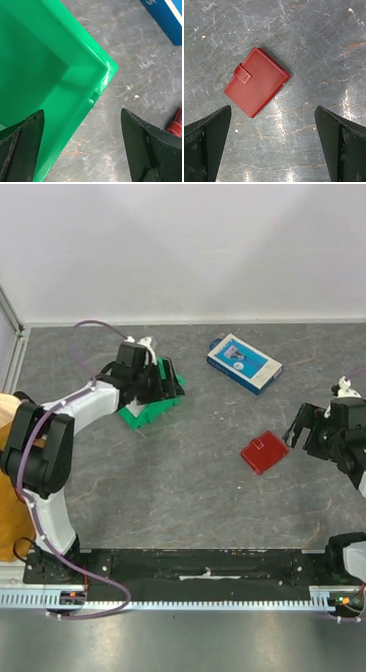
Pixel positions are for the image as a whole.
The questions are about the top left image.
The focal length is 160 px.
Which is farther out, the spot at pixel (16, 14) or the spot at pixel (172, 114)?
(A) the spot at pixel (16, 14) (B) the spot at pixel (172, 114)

(B) the spot at pixel (172, 114)

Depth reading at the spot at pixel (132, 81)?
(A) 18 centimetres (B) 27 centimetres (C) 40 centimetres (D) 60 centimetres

(B) 27 centimetres

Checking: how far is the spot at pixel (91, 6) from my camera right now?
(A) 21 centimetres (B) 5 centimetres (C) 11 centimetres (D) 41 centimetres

(A) 21 centimetres

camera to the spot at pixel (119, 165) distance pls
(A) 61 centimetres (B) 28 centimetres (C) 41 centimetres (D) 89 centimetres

(B) 28 centimetres

